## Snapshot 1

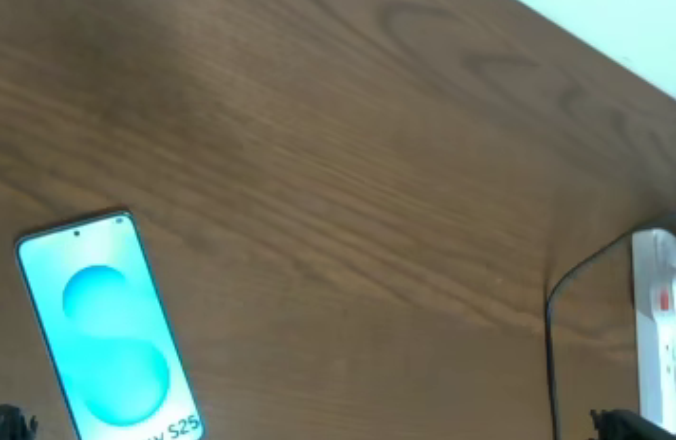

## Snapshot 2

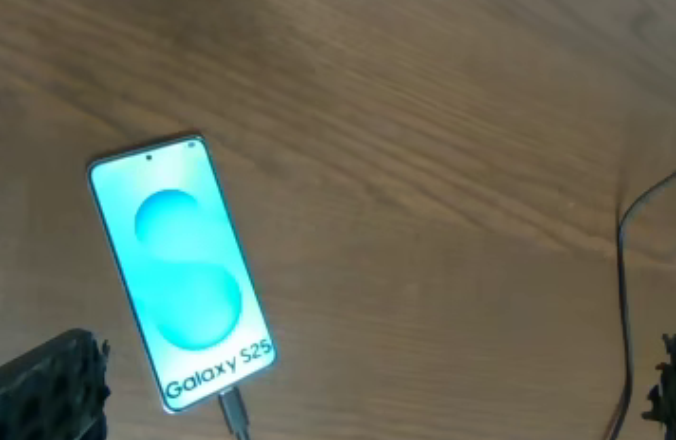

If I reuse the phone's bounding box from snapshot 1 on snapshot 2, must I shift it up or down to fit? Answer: Up
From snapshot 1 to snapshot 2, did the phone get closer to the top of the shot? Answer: Yes
